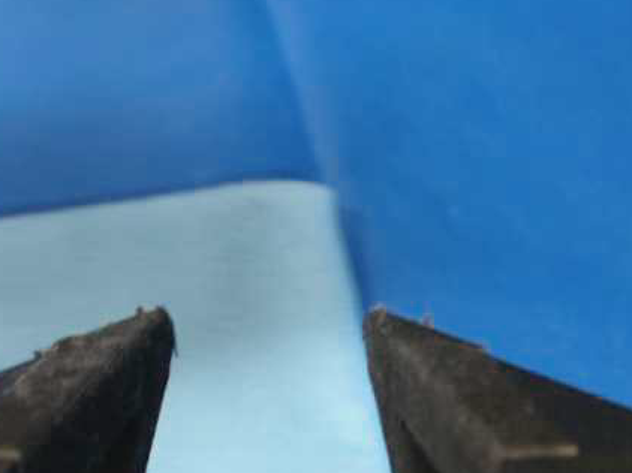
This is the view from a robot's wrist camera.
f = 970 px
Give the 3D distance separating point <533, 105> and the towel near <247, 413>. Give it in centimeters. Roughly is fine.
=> 15
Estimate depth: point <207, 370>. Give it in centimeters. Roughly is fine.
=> 29
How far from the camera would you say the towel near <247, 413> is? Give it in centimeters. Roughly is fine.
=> 29
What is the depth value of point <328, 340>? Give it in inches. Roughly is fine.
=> 12
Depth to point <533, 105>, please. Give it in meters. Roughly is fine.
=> 0.35
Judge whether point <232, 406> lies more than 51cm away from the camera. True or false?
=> False
